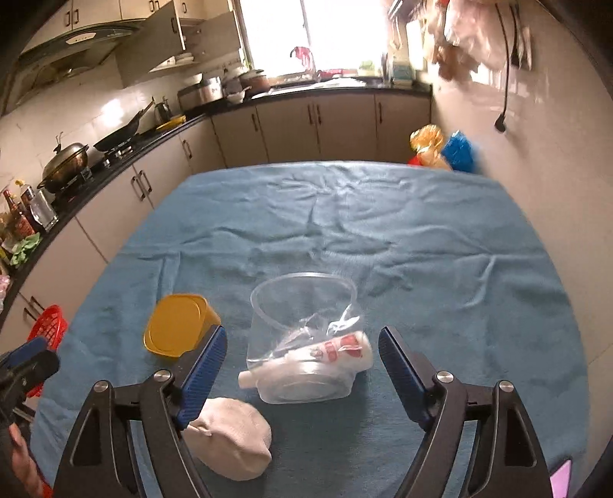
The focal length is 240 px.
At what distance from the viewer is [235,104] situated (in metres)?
1.283

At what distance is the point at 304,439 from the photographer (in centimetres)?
13.4

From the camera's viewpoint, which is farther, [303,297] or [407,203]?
[407,203]

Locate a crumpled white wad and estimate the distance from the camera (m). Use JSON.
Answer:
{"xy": [230, 437], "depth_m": 0.101}

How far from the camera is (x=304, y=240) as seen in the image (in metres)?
0.276

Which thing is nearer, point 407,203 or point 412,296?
point 412,296

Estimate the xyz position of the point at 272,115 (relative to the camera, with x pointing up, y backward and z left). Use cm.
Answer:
(94.3, -126.7, 19.0)

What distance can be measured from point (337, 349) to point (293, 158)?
1517 mm

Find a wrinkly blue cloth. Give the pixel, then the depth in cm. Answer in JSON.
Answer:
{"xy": [383, 237], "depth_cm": 26.0}

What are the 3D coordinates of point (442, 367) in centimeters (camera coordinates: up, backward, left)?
(-8.3, -15.1, -11.3)

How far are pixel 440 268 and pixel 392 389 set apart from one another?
0.449ft

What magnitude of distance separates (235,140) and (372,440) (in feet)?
5.651

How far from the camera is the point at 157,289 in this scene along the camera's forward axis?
0.835 ft

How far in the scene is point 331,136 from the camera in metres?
1.287

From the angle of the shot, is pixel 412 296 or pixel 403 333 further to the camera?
pixel 412 296

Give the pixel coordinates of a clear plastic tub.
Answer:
(303, 337)

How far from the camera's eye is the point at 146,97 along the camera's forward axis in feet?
3.870

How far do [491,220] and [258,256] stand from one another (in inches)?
13.00

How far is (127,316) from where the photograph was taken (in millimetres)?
229

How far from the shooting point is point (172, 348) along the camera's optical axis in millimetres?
166
